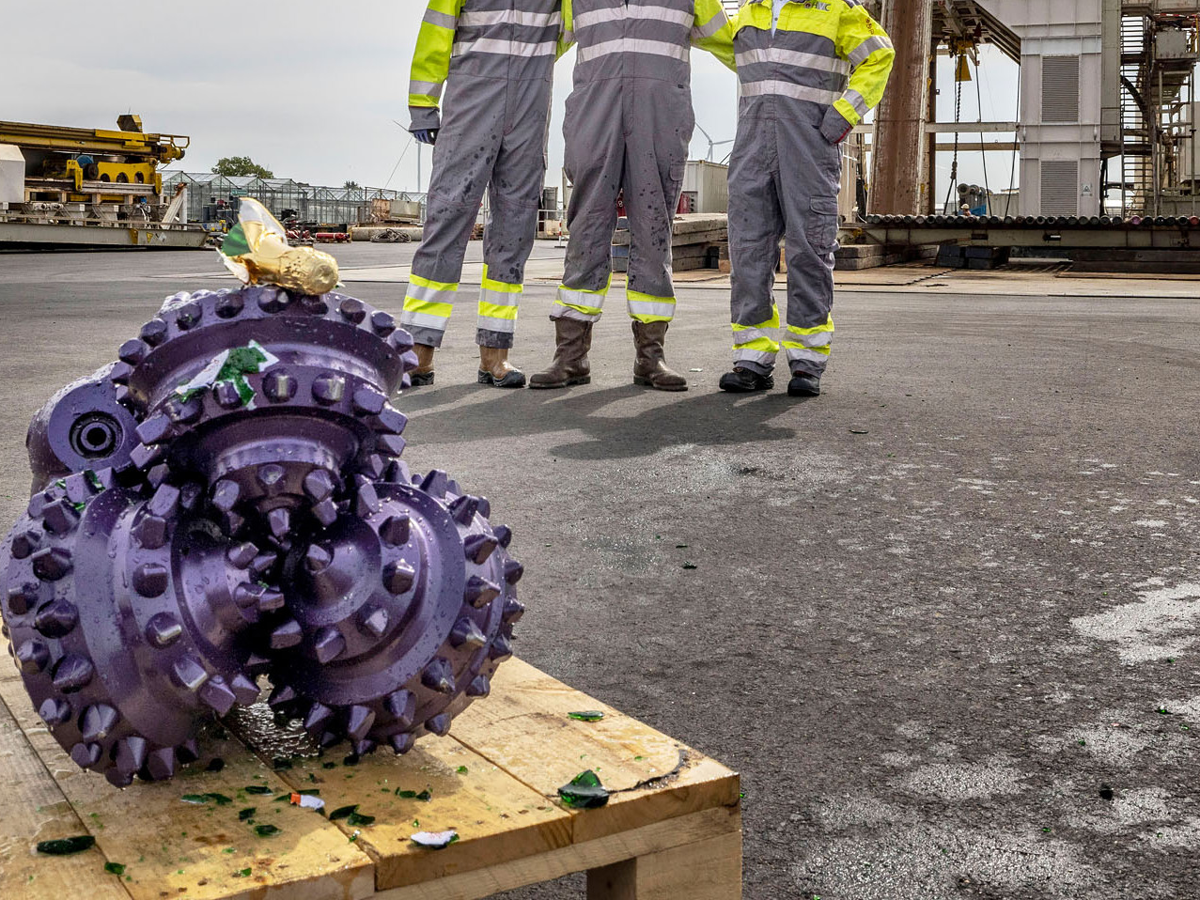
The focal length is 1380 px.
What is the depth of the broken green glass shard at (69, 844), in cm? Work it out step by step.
Edges: (36, 851), (94, 841)
Actual span ≈ 5.9 cm
Apparent span = sqrt((94 - 36)^2 + (851 - 841)^2) = 59 px
Depth = focal length * actual span / apparent span = 1380 * 5.9 / 59 = 138.0 cm
